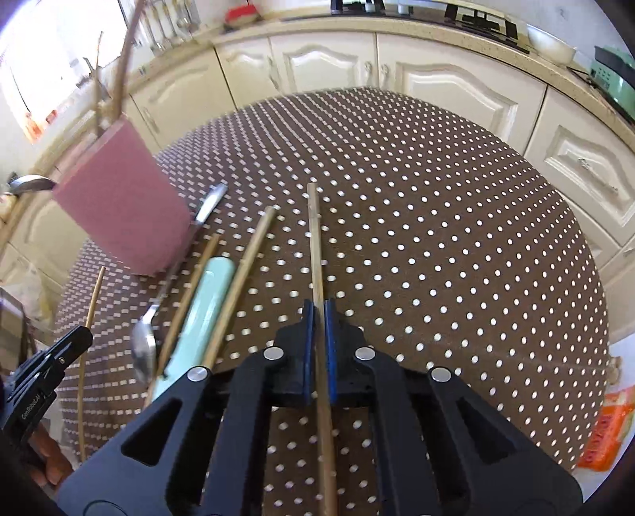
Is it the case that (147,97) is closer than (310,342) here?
No

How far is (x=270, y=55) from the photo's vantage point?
645 millimetres

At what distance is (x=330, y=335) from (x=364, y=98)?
0.910ft

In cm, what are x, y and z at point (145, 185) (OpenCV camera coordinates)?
(-11.7, -4.0, 13.2)

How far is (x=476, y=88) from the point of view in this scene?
0.35 m

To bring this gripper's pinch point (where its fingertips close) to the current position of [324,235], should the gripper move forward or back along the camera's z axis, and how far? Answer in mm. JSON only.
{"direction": "forward", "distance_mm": 26}

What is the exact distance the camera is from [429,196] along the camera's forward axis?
160 mm

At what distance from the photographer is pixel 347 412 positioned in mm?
98

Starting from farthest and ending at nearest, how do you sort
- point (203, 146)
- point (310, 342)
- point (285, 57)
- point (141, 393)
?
point (285, 57) > point (203, 146) > point (141, 393) > point (310, 342)

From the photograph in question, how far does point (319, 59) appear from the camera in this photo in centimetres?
55.9

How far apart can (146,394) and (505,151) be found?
14.34 inches

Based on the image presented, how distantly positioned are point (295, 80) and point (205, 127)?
564 mm

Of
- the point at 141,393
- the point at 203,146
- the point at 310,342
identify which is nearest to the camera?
the point at 310,342

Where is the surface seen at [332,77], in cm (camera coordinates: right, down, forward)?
(4.0, -48.9, 59.2)

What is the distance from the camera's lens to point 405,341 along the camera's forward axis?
114mm

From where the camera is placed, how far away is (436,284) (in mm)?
127

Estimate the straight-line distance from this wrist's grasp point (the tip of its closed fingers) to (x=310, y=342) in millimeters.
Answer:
44

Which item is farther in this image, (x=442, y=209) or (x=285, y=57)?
(x=285, y=57)

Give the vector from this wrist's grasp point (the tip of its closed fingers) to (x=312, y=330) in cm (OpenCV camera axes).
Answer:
(-0.3, -0.2, -3.5)

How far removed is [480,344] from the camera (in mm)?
103

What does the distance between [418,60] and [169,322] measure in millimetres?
620

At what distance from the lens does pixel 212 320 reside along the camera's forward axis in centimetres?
12.9

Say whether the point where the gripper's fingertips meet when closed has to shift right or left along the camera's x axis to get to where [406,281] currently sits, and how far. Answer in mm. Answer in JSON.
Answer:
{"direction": "right", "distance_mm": 48}

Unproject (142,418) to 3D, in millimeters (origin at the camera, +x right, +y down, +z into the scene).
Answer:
(-48, 47, 40)

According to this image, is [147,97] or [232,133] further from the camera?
[147,97]

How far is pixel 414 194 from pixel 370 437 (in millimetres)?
155

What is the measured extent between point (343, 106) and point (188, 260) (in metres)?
0.23
